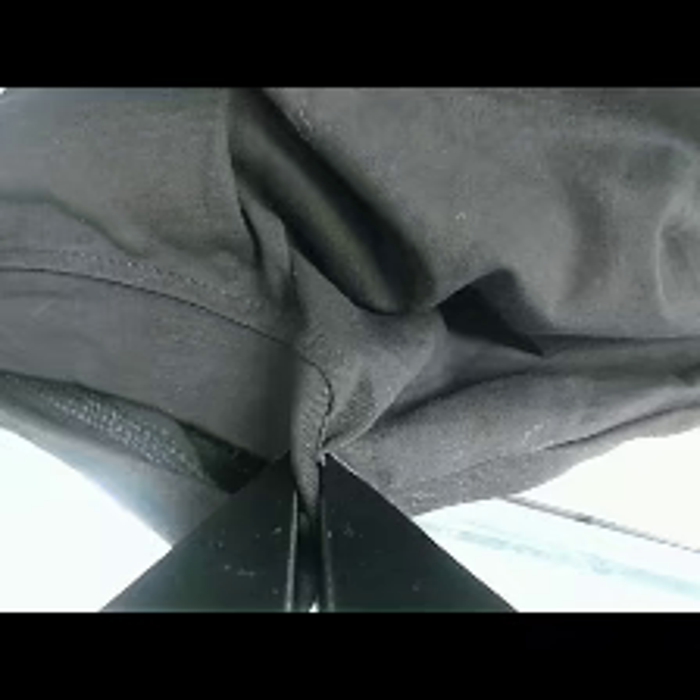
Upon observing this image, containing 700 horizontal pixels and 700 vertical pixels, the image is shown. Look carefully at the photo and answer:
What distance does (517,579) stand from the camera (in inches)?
11.84

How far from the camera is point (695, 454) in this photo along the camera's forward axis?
0.947ft

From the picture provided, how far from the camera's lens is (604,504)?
29.2cm

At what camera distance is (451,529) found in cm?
28.8

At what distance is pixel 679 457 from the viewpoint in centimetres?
28.9

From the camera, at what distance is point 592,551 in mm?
300

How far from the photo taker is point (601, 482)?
11.36 inches

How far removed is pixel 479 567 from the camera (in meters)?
0.297

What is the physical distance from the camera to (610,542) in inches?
11.76
